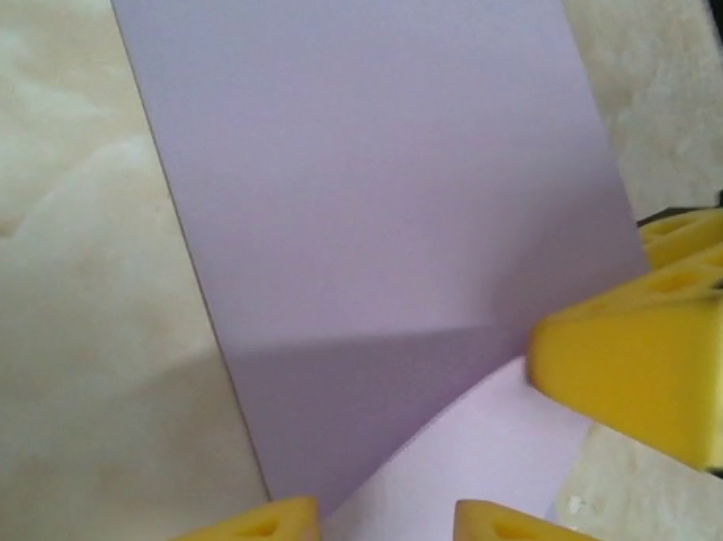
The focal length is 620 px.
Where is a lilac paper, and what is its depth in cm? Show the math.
Location: (380, 130)
Endpoints: (189, 244), (596, 114)
Size in the image = sqrt((596 - 189)**2 + (244 - 114)**2) = 427 px
True size ~ 9.6 cm
Distance from the camera = focal length * true size / size in the image = 620 * 9.6 / 427 = 13.9 cm
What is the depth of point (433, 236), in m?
0.135
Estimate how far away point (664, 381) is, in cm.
11.2
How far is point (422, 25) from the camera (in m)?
0.139
